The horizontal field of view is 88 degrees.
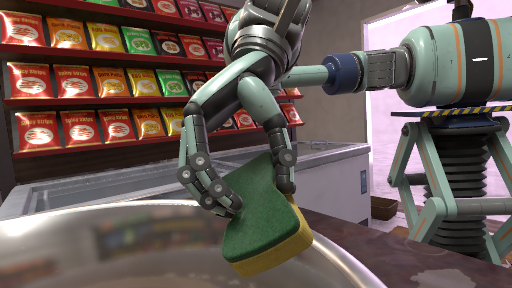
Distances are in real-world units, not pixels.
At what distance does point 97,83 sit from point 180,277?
1388mm

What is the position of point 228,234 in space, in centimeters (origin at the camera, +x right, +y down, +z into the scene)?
(-2.1, 7.0, 20.7)

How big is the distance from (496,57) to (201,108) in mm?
784

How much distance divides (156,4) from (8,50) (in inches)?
30.51

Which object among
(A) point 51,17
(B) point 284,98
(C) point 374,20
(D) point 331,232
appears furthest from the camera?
(C) point 374,20

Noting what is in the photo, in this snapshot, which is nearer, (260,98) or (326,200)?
(260,98)

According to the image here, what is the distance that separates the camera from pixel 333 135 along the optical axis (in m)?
3.937

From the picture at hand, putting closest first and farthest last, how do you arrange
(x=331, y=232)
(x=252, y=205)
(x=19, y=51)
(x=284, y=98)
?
1. (x=252, y=205)
2. (x=331, y=232)
3. (x=19, y=51)
4. (x=284, y=98)

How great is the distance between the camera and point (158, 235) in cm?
41.2

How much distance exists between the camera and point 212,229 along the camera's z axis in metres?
0.382

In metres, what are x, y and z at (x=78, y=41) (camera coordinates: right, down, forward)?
(-0.900, -0.520, 1.357)

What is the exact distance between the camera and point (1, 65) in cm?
129.4

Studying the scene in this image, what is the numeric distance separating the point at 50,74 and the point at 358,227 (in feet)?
5.210

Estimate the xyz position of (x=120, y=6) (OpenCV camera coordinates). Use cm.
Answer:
(-75.9, -77.0, 149.9)

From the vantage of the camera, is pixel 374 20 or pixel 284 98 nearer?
pixel 284 98

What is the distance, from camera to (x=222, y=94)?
0.752ft

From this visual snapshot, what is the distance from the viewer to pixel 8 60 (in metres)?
1.308

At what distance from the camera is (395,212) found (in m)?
2.660

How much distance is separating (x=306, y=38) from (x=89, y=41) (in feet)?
10.948

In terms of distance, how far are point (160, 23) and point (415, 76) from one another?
1603 millimetres

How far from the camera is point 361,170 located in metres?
1.893

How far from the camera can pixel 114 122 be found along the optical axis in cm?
149.5
